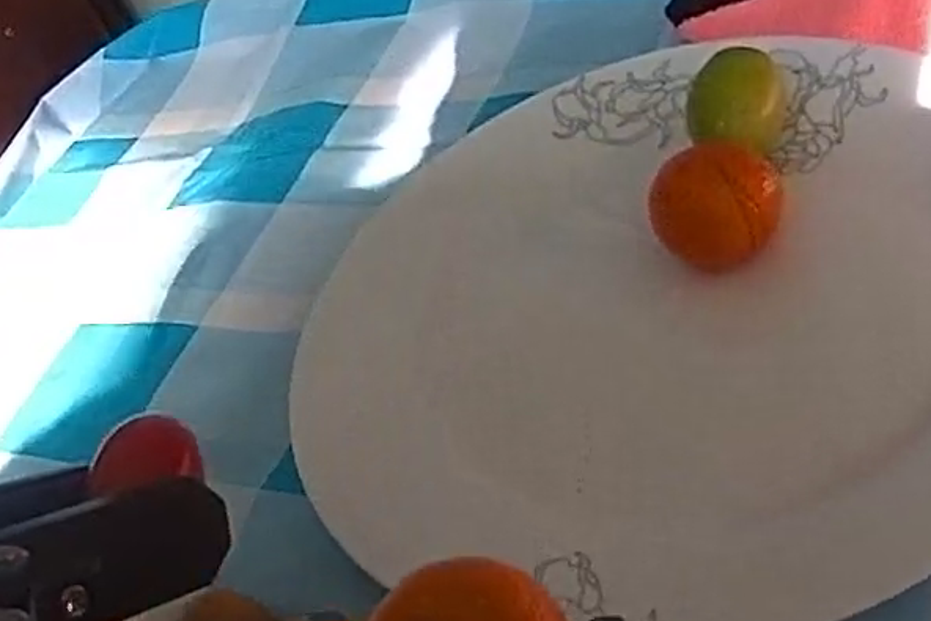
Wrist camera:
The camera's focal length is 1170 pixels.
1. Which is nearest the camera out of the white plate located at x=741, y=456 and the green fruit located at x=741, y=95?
white plate
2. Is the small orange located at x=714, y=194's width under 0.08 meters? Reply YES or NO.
YES
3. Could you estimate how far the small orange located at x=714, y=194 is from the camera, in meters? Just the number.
0.276
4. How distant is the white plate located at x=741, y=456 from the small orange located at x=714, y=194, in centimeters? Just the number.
6.7
